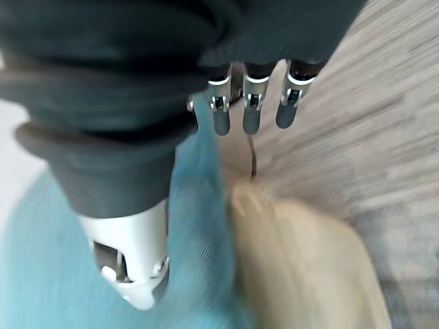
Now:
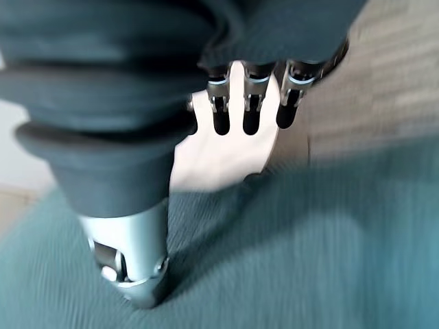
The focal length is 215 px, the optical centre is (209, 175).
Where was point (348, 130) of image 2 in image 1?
[279, 134]
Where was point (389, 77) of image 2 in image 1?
hidden
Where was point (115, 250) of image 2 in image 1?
on the gripper
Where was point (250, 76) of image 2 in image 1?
on the gripper
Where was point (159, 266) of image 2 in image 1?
on the gripper
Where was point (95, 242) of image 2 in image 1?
on the gripper
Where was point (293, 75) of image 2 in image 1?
on the gripper
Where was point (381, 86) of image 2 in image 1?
hidden
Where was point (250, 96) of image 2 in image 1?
on the gripper
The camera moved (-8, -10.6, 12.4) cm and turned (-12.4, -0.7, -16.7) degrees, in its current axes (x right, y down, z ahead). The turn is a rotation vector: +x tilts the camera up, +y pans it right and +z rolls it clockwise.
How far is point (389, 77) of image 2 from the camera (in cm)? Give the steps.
Same point in image 1: hidden, so can't triangulate
Depth ≈ 63.6 cm
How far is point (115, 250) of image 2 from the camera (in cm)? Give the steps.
Same point in image 1: it moves with the camera, so can't triangulate
Depth ≈ 8.0 cm
